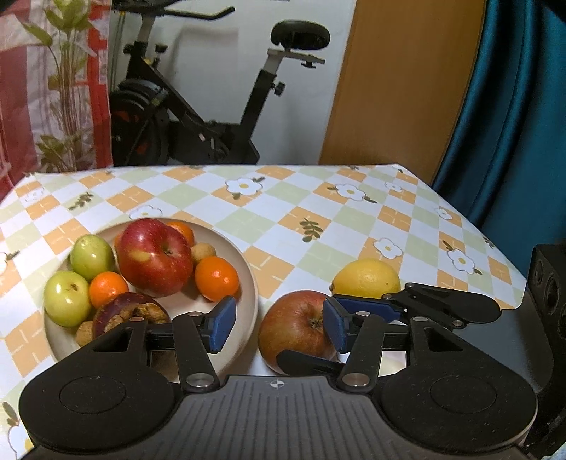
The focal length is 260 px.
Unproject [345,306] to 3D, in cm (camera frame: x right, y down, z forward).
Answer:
(4.9, 4.9, 18.6)

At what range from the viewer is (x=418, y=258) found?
1.060 feet

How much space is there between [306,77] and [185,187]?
0.941 metres

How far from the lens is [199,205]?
338mm

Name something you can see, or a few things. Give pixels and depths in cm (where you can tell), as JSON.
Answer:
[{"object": "teal curtain", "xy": [513, 124]}, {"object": "red apple", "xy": [154, 257], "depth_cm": 18.1}, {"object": "exercise bike", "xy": [198, 117]}, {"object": "lemon", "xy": [368, 278], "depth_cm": 21.2}]

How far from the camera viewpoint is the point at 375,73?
48.3 centimetres

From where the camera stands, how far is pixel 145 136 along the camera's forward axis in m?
0.980

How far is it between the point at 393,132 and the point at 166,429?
0.672m

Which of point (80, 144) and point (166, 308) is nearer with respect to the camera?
point (166, 308)

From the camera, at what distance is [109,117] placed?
83.7 centimetres

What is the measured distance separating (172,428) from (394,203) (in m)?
0.464

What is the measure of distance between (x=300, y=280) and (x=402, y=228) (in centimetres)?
20.7

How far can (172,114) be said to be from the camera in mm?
968

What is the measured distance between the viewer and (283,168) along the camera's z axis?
469 millimetres

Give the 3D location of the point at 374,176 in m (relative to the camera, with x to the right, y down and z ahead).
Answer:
(0.200, -0.132, 0.516)

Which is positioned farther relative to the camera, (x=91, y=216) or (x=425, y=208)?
(x=425, y=208)

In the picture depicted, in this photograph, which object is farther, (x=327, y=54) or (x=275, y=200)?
(x=327, y=54)

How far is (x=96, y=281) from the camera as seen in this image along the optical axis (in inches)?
6.53
